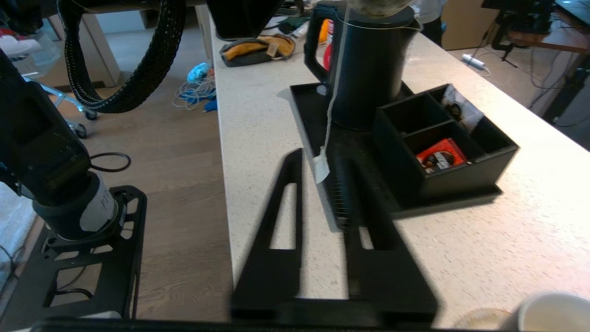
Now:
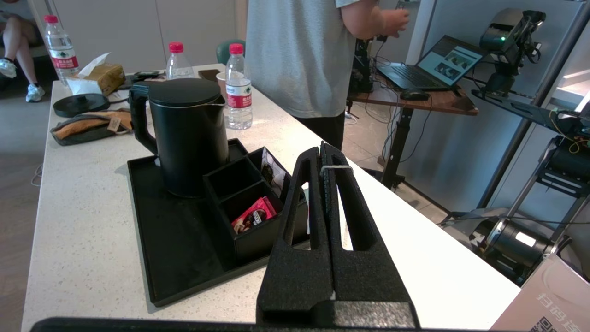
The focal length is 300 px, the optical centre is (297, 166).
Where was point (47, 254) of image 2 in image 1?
[234, 161]
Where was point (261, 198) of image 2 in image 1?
[445, 139]
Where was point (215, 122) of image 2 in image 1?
[402, 50]
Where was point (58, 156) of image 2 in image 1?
[227, 76]
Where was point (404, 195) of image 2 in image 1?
hidden
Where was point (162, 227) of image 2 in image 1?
[331, 154]
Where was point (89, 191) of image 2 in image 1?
[258, 111]
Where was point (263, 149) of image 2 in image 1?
[448, 87]
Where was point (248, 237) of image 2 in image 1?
[441, 178]
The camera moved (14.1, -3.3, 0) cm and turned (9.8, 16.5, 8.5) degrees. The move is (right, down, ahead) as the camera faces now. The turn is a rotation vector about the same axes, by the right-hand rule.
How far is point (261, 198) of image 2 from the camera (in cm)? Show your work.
Match in image 1: (445, 139)
Lens distortion: small
With the camera's turn undone = (445, 139) rotated by (-9.8, -16.5, -8.5) degrees = (347, 177)
Shift in x = 347 - 261 = 86 px
Pixels from centre = 347 - 297 = 50 px
Depth = (focal length * move right - pixels from centre * move ahead) / shift = (300 * 14.1 - 50 * 0) / 86 = (4230 - 0) / 86 = 4230 / 86 = 49.2 cm
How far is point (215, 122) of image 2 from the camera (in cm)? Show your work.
Match in image 1: (402, 50)
Lens distortion: small
With the camera's turn undone = (402, 50) rotated by (-9.8, -16.5, -8.5) degrees = (296, 103)
Shift in x = 296 - 215 = 81 px
Pixels from centre = 296 - 297 = -1 px
Depth = (focal length * move right - pixels from centre * move ahead) / shift = (300 * 14.1 - (-1) * 0) / 81 = (4230 - 0) / 81 = 4230 / 81 = 52.2 cm
